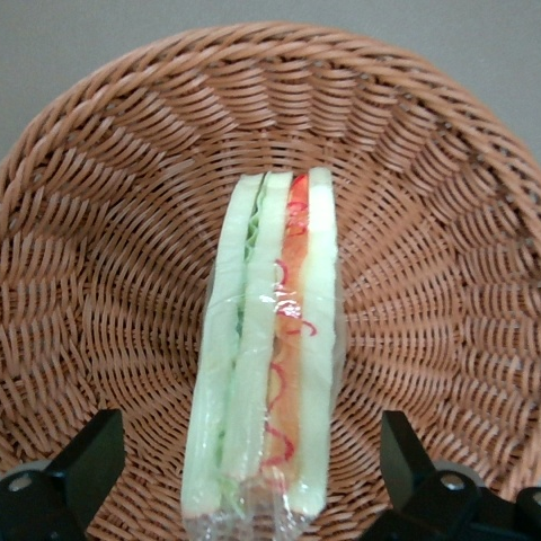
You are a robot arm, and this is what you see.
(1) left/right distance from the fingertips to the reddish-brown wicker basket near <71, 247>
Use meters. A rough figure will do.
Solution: left: 0.10 meters
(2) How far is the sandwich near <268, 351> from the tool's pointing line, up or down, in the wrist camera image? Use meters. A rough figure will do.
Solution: up: 0.03 meters
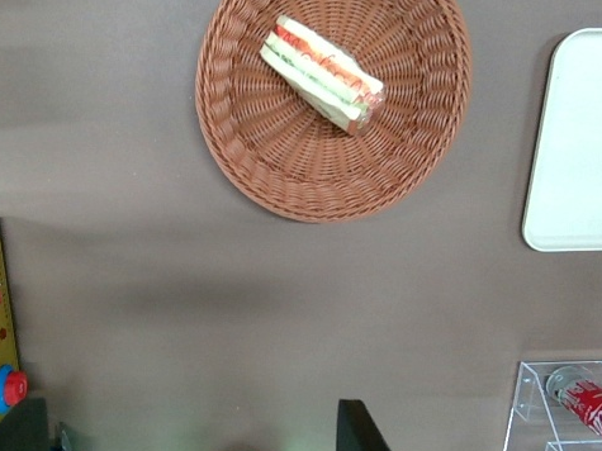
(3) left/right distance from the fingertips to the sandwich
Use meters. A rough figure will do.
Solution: right: 0.10 meters
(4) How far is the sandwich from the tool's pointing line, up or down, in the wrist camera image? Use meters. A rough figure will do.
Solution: up: 0.17 meters
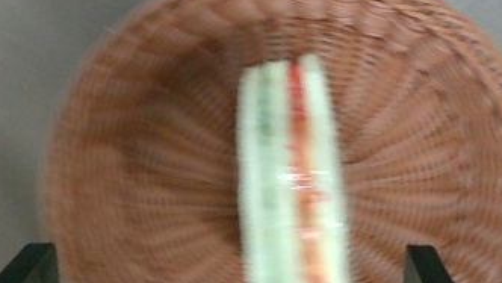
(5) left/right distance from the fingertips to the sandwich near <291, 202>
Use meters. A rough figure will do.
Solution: right: 0.02 meters
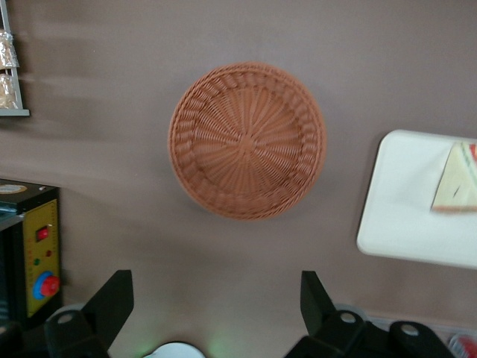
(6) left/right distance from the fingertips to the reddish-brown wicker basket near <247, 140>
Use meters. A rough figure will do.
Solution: right: 0.03 meters
